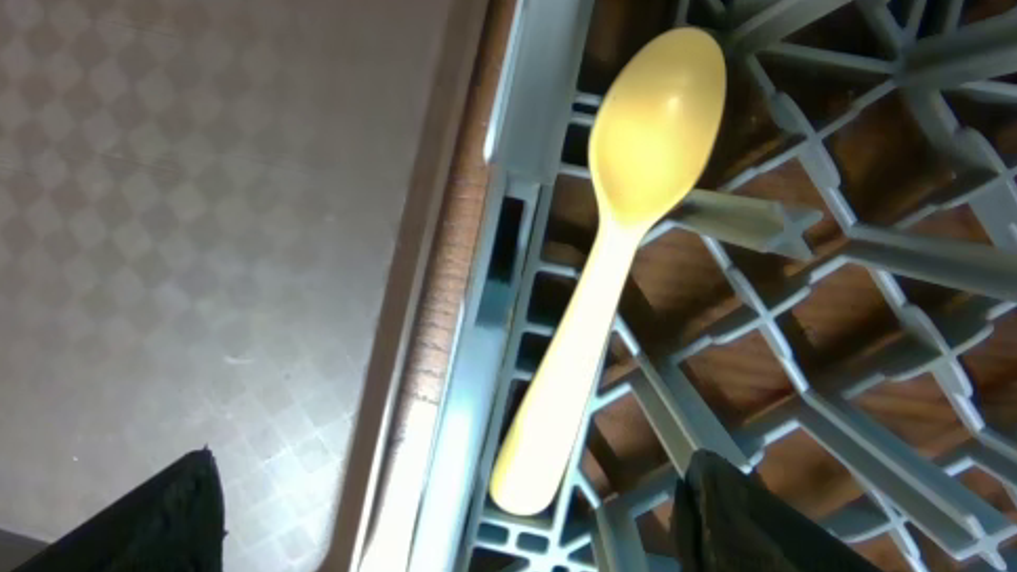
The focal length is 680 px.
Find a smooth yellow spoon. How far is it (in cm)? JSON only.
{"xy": [654, 129], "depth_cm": 18.0}
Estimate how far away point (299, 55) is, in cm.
22.9
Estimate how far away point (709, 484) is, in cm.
8.5
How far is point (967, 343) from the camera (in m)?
0.191
